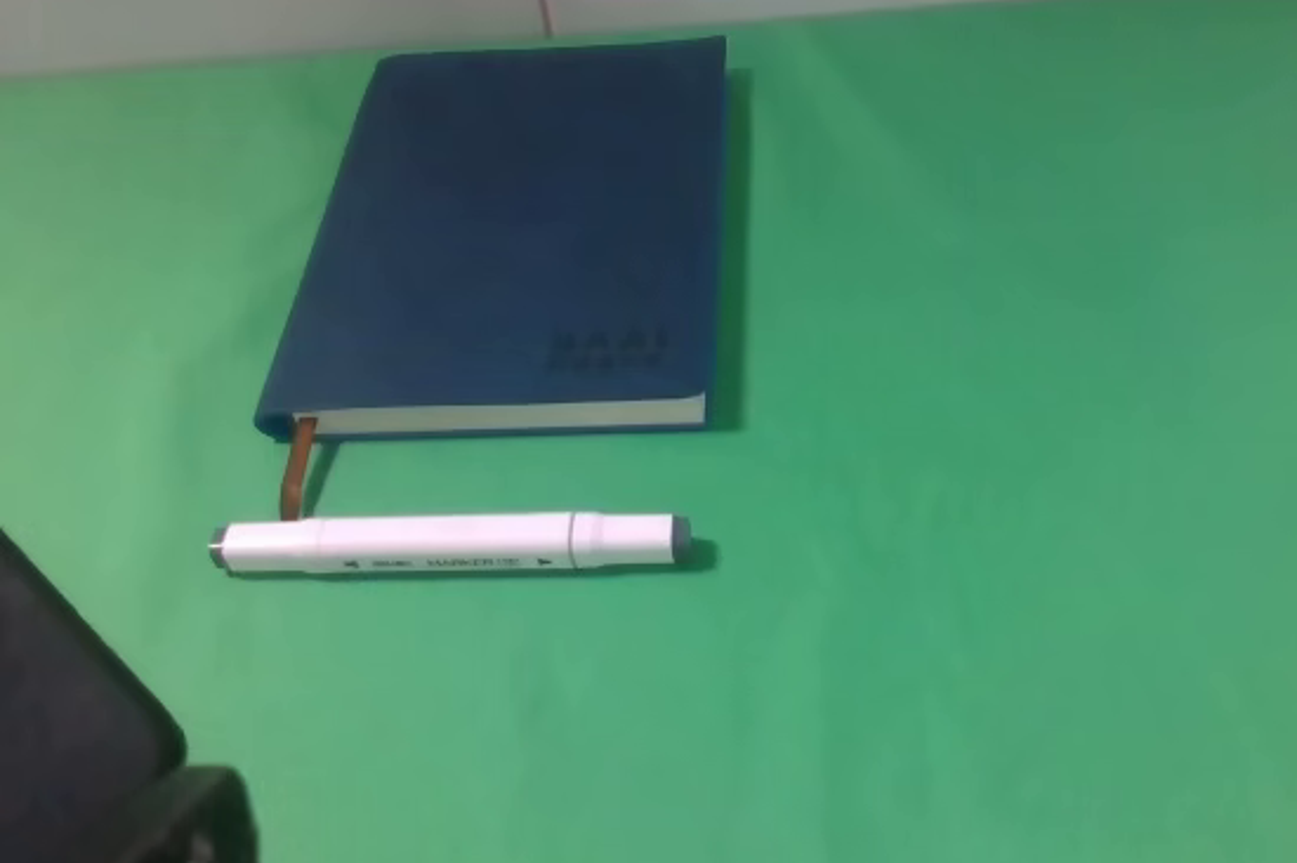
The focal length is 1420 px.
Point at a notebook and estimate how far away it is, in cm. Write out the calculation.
Location: (510, 274)
Edges: (314, 244), (719, 232)
Size in pixels = √((719 - 314)² + (244 - 232)²) = 405 px
True size ≈ 15.8 cm
Distance = focal length × true size / size in pixels = 1420 × 15.8 / 405 = 55.4 cm
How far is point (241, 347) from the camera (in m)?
0.54
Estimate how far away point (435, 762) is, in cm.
41.2
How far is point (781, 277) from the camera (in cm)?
54.5
